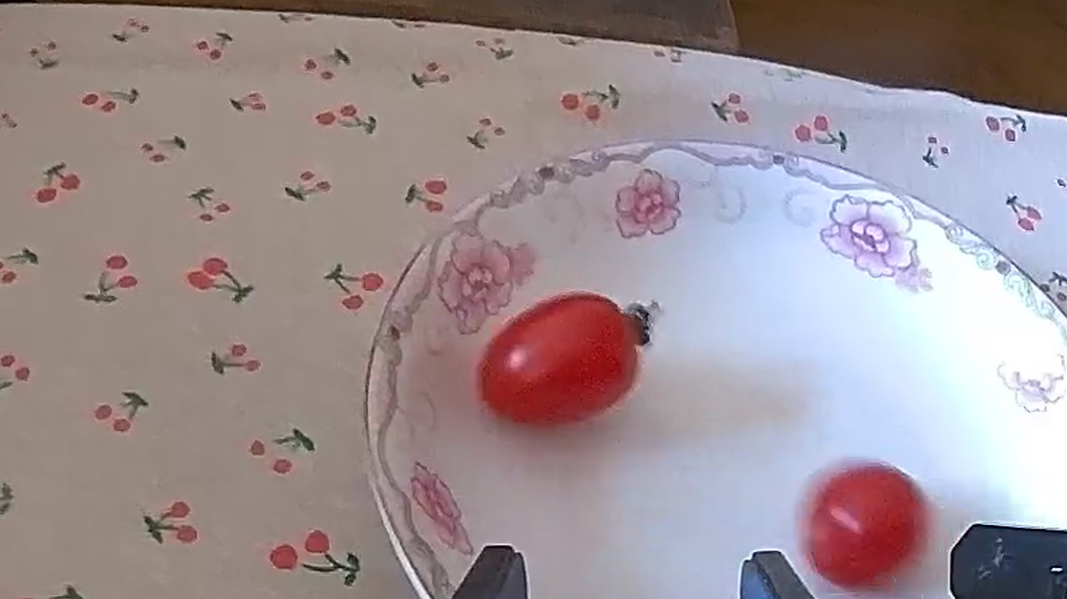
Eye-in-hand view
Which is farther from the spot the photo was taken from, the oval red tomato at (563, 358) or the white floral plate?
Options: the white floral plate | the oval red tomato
the white floral plate
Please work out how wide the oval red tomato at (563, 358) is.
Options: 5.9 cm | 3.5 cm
3.5 cm
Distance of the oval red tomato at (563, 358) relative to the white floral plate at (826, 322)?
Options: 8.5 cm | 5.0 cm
8.5 cm
